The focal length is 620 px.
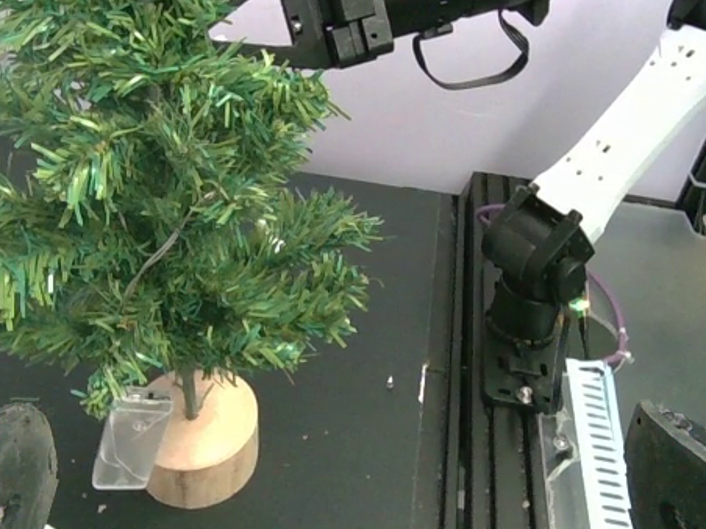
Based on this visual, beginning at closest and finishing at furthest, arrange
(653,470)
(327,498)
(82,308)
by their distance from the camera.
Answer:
1. (653,470)
2. (82,308)
3. (327,498)

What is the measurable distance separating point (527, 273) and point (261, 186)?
313 mm

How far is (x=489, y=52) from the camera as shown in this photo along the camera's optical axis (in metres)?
0.77

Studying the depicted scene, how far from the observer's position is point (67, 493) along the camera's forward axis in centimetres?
45.6

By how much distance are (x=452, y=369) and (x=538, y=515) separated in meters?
0.15

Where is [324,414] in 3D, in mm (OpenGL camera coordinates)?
(-25, -128, -533)

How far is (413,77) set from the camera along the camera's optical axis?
80.0cm

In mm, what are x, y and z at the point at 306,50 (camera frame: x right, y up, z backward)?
(-23, 109, -305)

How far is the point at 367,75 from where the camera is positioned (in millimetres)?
807

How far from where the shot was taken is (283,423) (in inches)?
20.50

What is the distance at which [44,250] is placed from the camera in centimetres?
26.0

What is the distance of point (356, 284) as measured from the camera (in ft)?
1.05

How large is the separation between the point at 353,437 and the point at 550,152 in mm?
516

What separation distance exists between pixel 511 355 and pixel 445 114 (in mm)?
377

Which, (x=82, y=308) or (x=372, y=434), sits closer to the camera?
(x=82, y=308)

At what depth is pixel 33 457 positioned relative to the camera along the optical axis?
0.09 metres

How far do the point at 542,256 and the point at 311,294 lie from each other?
0.864 ft

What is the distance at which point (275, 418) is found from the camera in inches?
20.64

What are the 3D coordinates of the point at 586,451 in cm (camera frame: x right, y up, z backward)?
(19.5, -15.6, -52.4)

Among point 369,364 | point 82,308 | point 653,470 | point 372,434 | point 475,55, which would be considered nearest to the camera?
point 653,470

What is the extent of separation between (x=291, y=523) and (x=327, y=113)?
0.31 meters

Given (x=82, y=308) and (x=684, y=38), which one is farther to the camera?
(x=684, y=38)
